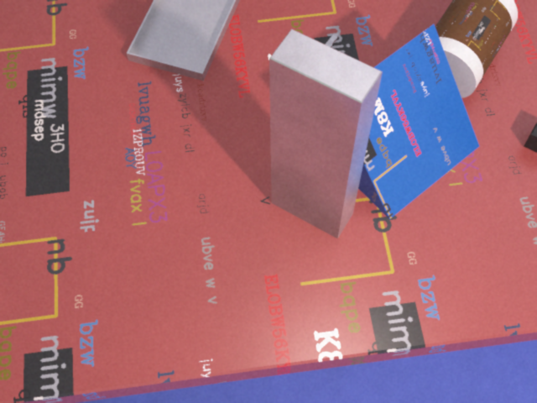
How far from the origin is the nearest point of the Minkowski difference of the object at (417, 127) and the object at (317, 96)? About 0.021 m
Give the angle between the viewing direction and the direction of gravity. About 27 degrees
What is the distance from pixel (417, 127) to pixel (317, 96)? About 0.195 m
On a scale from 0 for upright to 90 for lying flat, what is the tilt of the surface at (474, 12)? About 86 degrees
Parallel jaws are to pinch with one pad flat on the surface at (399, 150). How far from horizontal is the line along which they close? About 41 degrees
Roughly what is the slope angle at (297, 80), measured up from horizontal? About 90 degrees
